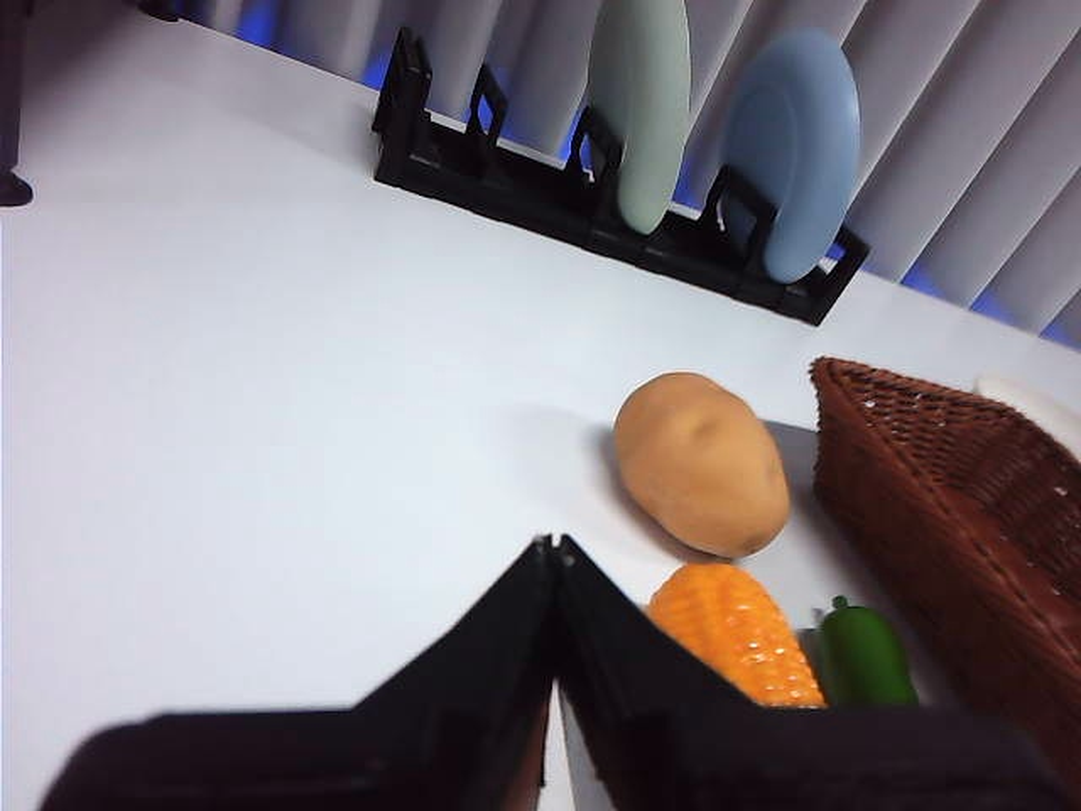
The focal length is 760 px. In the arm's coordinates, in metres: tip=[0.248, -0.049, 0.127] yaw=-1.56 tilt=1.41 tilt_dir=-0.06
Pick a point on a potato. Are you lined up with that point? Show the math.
Potato: pixel (700, 460)
Where the gripper would land if lowered vertically: below the image
Offset right in the image ≈ 0.086 m
Offset up in the image ≈ 0.150 m
Image right, in the arm's axes = (cos(yaw), sin(yaw)) = (cos(-1.56), sin(-1.56)) = (0.011, -1.000)
Image up, in the arm's axes = (-sin(yaw), cos(yaw)) = (1.000, 0.011)
Move = offset right · image right + offset up · image up = 0.086 · (0.011, -1.000) + 0.150 · (1.000, 0.011) = (0.151, -0.084) m
New position = tip + move = (0.248, -0.049) + (0.151, -0.084) = (0.399, -0.133) m
Distance to move = √(0.151² + (-0.084)²) = 0.173 m
Lined up (within 0.02 m)? 0.173 ≥ 0.02, so no
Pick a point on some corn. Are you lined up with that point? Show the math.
Corn: pixel (711, 607)
Where the gripper would land if lowered vertically: below the image
Offset right in the image ≈ 0.079 m
Offset up in the image ≈ 0.073 m
Image right, in the arm's axes = (cos(yaw), sin(yaw)) = (cos(-1.56), sin(-1.56)) = (0.011, -1.000)
Image up, in the arm's axes = (-sin(yaw), cos(yaw)) = (1.000, 0.011)
Move = offset right · image right + offset up · image up = 0.079 · (0.011, -1.000) + 0.073 · (1.000, 0.011) = (0.074, -0.078) m
New position = tip + move = (0.248, -0.049) + (0.074, -0.078) = (0.322, -0.127) m
Distance to move = √(0.074² + (-0.078)²) = 0.108 m
Lined up (within 0.02 m)? 0.108 ≥ 0.02, so no
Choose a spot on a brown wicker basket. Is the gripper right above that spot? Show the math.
Brown wicker basket: pixel (955, 527)
Where the gripper would land if lowered vertically: below the image
Offset right in the image ≈ 0.195 m
Offset up in the image ≈ 0.147 m
Image right, in the arm's axes = (cos(yaw), sin(yaw)) = (cos(-1.56), sin(-1.56)) = (0.011, -1.000)
Image up, in the arm's axes = (-sin(yaw), cos(yaw)) = (1.000, 0.011)
Move = offset right · image right + offset up · image up = 0.195 · (0.011, -1.000) + 0.147 · (1.000, 0.011) = (0.149, -0.193) m
New position = tip + move = (0.248, -0.049) + (0.149, -0.193) = (0.397, -0.242) m
Distance to move = √(0.149² + (-0.193)²) = 0.244 m
Lined up (within 0.02 m)? 0.244 ≥ 0.02, so no
